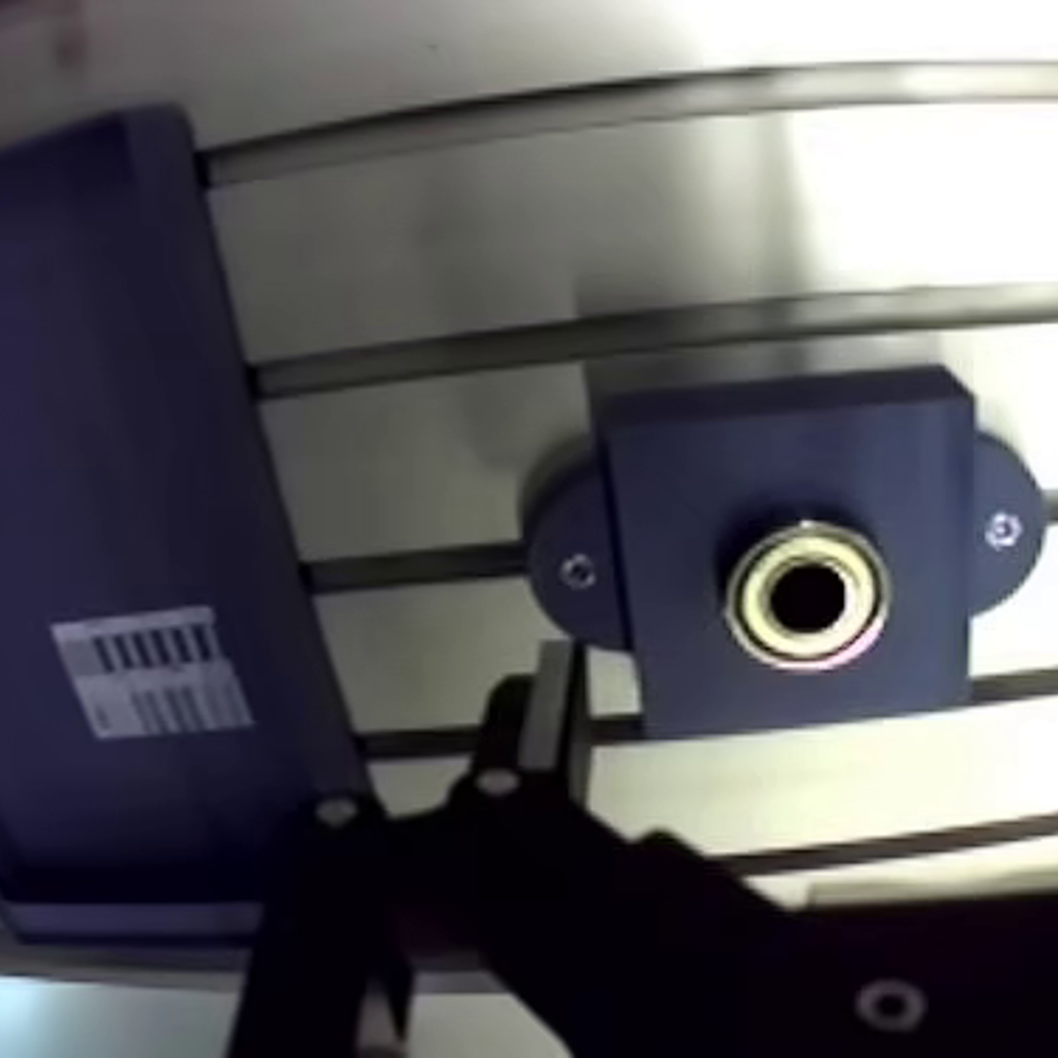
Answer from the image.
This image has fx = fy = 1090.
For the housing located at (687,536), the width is 8 centimetres.
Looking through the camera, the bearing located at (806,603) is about 23 centimetres away.
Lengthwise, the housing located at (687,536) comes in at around 12 centimetres.
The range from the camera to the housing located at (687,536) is 22 centimetres.
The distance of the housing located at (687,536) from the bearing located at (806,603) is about 3 centimetres.
